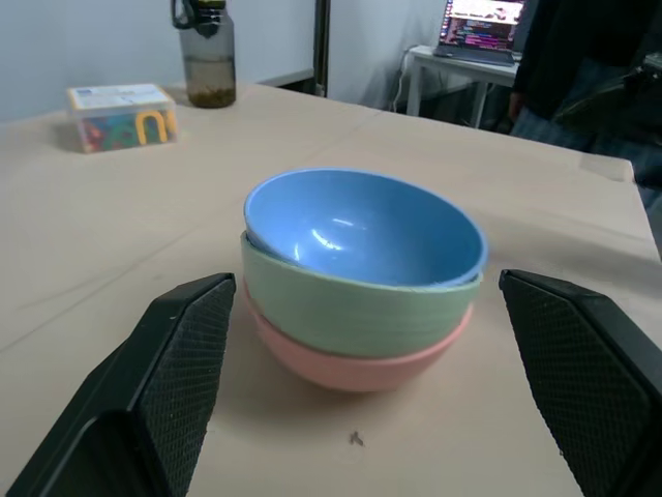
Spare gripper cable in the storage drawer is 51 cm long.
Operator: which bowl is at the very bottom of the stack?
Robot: the pink one
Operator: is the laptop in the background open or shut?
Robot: The laptop is open with its screen on.
Operator: How far from the camera would you say the pink bowl at x=342, y=364 is? Reply in plain English.
Robot: Relative to the camera, the pink bowl at x=342, y=364 sits at a depth of 19.6 centimeters.
Operator: Determine the distance from the pink bowl at x=342, y=364 to the point at x=186, y=416. Reply in plain English.
Robot: The straight-line distance between the pink bowl at x=342, y=364 and the point at x=186, y=416 is 13.1 centimeters.
Operator: For the log: distance between the point at x=352, y=355 and the green bowl at x=342, y=311? Reply in plain English.
Robot: A straight line from the point at x=352, y=355 to the green bowl at x=342, y=311 would be 2.6 centimeters long.
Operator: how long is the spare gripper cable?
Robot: 51 cm
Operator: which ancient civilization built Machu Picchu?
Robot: Machu Picchu was built by the Inca, in the 15th century.
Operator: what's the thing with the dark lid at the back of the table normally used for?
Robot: It's a bottle for carrying and drinking liquids.
